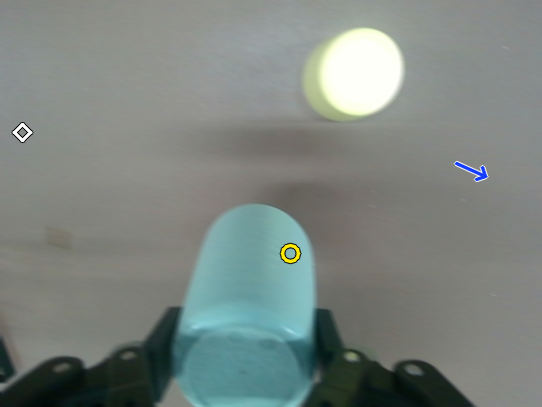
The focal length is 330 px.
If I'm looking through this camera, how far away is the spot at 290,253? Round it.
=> 16 centimeters
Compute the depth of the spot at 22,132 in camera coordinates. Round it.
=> 34 centimeters
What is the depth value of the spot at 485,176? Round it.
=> 32 centimeters
